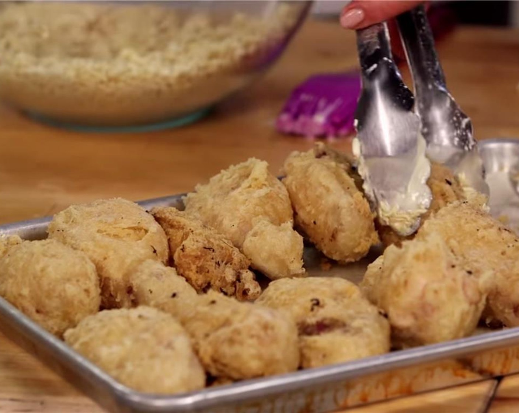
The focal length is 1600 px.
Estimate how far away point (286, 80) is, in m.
1.489
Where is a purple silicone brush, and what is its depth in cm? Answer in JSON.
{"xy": [321, 106], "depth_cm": 130.7}
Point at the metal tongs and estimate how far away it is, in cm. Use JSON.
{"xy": [408, 128], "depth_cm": 101.7}
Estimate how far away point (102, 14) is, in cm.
124.8
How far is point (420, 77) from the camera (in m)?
1.119
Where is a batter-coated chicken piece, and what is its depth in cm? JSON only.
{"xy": [222, 327], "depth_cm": 82.8}
